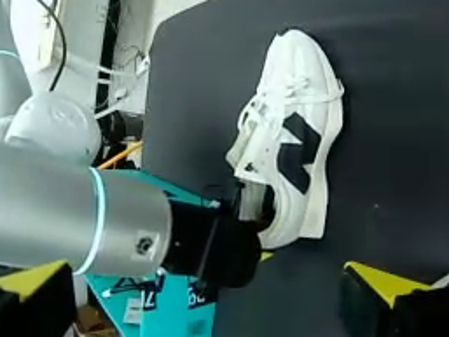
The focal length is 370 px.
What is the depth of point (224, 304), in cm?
63.9
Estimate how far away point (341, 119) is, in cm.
44.3
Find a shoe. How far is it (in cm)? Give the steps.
Location: (289, 126)
Endpoints: (266, 248), (302, 33)
Size in the image = sqrt((302 - 266)^2 + (248 - 33)^2) = 218 px
Actual size: about 27.5 cm
Depth = focal length * actual size / size in the image = 370 * 27.5 / 218 = 46.7 cm
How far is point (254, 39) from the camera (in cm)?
61.8
